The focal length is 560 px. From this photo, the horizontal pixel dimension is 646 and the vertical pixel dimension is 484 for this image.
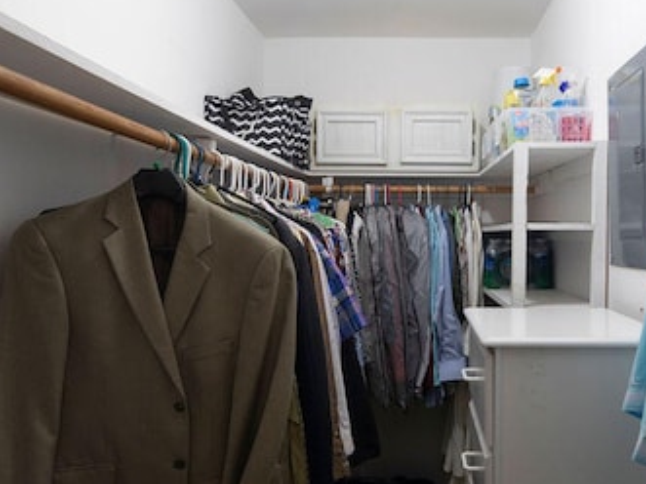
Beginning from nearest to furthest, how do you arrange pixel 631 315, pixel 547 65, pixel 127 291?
pixel 127 291 → pixel 631 315 → pixel 547 65

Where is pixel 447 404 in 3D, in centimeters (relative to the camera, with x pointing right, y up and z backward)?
(67, -87, -285)

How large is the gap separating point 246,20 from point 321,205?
979 mm

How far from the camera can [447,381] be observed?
7.50 ft

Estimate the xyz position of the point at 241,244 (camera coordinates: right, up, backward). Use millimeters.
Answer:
(-163, -10, -1236)

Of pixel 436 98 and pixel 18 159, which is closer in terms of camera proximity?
pixel 18 159

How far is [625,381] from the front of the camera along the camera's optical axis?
1.08 m

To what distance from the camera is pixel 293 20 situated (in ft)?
9.77

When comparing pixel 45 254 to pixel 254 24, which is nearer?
pixel 45 254

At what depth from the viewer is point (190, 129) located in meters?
1.58

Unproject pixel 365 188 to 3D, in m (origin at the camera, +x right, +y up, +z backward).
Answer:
(0.23, 0.26, -2.75)

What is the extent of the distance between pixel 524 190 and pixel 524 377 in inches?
36.6

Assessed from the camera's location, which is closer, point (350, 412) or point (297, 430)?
point (297, 430)

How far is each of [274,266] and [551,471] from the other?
28.8 inches

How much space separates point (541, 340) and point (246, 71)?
2310mm

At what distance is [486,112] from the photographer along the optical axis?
9.82 ft

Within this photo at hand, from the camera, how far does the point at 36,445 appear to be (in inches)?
43.7

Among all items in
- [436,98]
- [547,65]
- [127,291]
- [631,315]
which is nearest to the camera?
[127,291]

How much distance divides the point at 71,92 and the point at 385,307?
5.11 feet

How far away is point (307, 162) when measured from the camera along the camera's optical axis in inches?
113

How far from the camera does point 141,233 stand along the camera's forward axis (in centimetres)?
121

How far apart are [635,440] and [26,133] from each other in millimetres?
1443

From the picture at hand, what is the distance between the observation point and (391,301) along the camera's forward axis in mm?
2442
